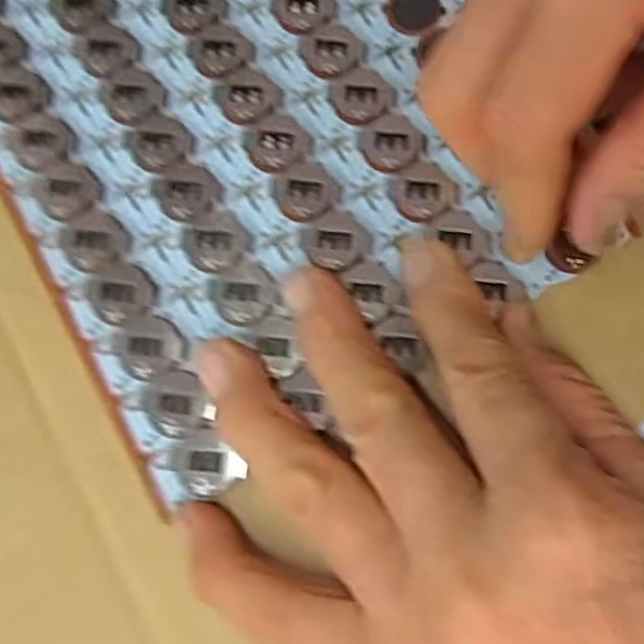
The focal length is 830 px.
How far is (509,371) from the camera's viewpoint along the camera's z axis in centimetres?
19.6

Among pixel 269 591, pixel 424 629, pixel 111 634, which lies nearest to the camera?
pixel 424 629

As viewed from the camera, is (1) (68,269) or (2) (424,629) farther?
(1) (68,269)

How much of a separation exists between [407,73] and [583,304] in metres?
0.089

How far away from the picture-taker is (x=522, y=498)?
6.79 inches

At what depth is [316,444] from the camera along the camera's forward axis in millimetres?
213

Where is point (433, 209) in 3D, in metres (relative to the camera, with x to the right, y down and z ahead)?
(0.033, -0.033, 0.240)

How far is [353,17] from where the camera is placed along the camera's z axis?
10.11 inches

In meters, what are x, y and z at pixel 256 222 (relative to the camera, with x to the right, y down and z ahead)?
(-0.019, -0.030, 0.248)

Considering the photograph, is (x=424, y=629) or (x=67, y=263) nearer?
(x=424, y=629)

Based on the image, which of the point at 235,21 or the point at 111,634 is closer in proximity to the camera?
the point at 111,634

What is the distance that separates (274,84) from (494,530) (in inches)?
5.88

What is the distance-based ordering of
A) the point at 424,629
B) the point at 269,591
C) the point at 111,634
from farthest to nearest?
the point at 111,634
the point at 269,591
the point at 424,629

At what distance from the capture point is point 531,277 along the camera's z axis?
0.237 m

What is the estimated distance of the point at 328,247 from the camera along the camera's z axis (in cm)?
24.1

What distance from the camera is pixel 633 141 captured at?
19.8 centimetres

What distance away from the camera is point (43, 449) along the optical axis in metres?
0.247

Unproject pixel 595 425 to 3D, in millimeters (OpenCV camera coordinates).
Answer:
(69, 26, 205)

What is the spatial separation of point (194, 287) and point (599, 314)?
0.118 metres

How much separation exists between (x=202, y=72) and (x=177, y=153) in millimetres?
28

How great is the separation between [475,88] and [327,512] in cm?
10.7

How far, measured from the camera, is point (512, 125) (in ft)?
0.635

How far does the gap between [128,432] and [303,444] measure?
0.056 meters
